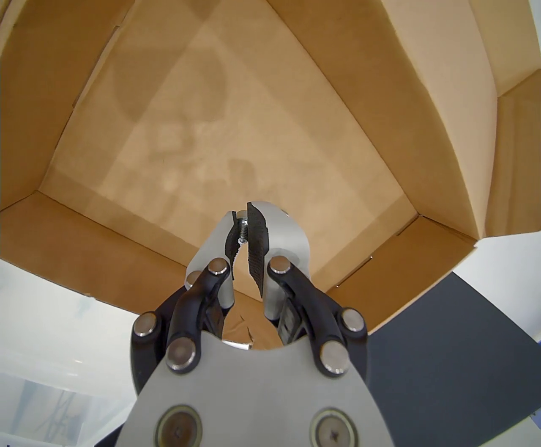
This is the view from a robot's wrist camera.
Q: The spot at pixel [244, 317] and the cardboard box at [274, 126]: which one is nearer to the camera? Use a full sentence.
A: When the spot at pixel [244, 317] and the cardboard box at [274, 126] are compared by distance to the camera, the closer is the cardboard box at [274, 126].
Q: The spot at pixel [42, 346] and the spot at pixel [44, 178]: which one is nearer to the camera? Use a full sentence.
A: When the spot at pixel [42, 346] and the spot at pixel [44, 178] are compared by distance to the camera, the closer is the spot at pixel [44, 178].
Q: The spot at pixel [112, 113] and the spot at pixel [321, 238]: which one is nearer to the camera? Use a full sentence.
A: When the spot at pixel [112, 113] and the spot at pixel [321, 238] are compared by distance to the camera, the closer is the spot at pixel [112, 113].
Q: The spot at pixel [353, 396] and the spot at pixel [422, 180]: which one is nearer to the camera? Use a full sentence.
A: When the spot at pixel [353, 396] and the spot at pixel [422, 180] are compared by distance to the camera, the closer is the spot at pixel [353, 396].
Q: How far is it from the spot at pixel [353, 396] over to the cardboard box at [274, 126]? (in inches) No need to be exact. Use a full sentence.
A: A straight line from the spot at pixel [353, 396] to the cardboard box at [274, 126] would be 6 in long.
Q: Tell me how far it is between the spot at pixel [44, 178] and the spot at pixel [422, 180]. (in inches) No need to be exact. Use a full sentence.
A: The real-world distance between the spot at pixel [44, 178] and the spot at pixel [422, 180] is approximately 12 in.
